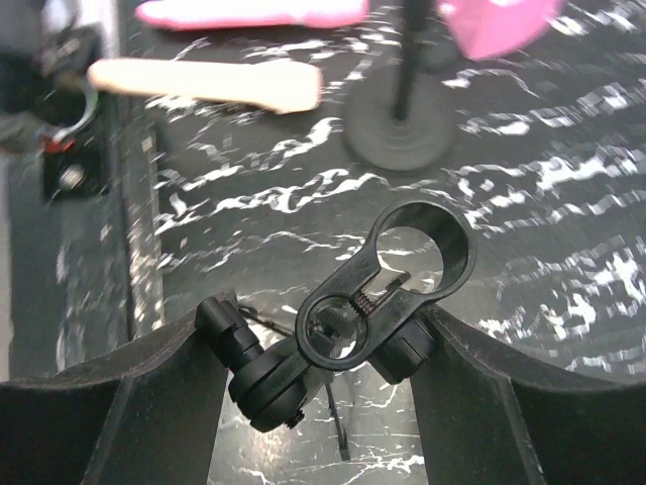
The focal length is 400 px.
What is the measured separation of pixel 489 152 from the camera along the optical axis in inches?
15.00

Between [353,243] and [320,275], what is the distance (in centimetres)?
4.4

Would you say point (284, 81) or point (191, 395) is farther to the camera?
point (284, 81)

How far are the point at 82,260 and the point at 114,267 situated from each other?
3.5cm

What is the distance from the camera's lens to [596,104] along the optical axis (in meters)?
0.381

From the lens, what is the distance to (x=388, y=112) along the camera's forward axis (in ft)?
1.233

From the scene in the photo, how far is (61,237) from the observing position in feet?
1.315

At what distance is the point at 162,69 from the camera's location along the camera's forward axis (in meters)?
0.394

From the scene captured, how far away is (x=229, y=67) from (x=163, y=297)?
0.233 metres

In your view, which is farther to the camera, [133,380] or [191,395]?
[191,395]

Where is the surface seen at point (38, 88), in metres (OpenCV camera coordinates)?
(-0.244, -0.136, 0.336)

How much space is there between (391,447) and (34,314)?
1.194 ft

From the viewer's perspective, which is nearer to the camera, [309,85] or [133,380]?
[133,380]

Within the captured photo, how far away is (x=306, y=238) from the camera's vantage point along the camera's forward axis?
1.246 ft

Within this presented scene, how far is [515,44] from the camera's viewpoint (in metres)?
0.393

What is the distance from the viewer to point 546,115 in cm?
38.3

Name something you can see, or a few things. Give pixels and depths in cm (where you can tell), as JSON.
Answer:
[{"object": "black stand clip", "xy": [381, 290]}, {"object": "beige microphone", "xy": [202, 82], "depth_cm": 38.8}]

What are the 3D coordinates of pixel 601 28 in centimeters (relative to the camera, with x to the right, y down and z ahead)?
(28.0, -21.9, 39.4)
